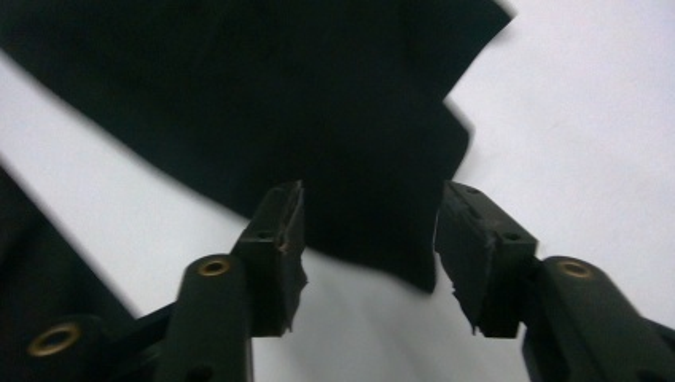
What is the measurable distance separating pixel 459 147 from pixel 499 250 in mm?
126

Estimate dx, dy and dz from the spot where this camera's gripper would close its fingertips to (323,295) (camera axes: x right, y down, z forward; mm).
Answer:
(-14, 39, 38)

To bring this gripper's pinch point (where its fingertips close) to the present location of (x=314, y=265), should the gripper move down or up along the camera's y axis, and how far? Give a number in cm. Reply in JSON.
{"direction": "down", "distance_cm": 2.7}

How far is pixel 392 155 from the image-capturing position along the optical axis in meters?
0.180

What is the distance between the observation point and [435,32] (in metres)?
0.221

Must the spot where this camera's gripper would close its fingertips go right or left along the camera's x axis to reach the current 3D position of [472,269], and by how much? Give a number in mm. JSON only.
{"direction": "right", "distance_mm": 22}

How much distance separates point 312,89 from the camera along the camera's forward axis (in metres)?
0.199

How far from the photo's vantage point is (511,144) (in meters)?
0.190

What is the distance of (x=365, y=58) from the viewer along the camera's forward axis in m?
0.207

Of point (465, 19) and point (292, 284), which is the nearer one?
point (292, 284)

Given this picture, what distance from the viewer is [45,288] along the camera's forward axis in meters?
0.143

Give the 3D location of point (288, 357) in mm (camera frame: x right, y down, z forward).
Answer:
(-19, 67, 139)

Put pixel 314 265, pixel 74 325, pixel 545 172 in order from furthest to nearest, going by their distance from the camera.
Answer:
pixel 545 172 > pixel 314 265 > pixel 74 325

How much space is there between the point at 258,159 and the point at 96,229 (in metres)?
0.081

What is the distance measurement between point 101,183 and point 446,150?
0.577 feet

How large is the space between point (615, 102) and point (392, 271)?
176 mm

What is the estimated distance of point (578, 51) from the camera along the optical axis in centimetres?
22.5

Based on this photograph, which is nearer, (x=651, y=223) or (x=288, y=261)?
(x=288, y=261)

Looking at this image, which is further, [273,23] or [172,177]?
[273,23]

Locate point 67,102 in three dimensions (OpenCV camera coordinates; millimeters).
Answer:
(-149, -49, 190)

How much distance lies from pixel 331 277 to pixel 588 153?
15.6cm

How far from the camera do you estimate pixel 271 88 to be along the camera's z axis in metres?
0.199

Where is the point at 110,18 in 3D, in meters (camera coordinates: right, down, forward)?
(-0.142, -0.108, 0.216)

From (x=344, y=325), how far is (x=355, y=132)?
9.7cm

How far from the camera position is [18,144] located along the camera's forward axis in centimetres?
17.8

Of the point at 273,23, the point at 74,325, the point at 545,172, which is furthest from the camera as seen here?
the point at 273,23

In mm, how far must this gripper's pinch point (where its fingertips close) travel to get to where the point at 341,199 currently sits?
57
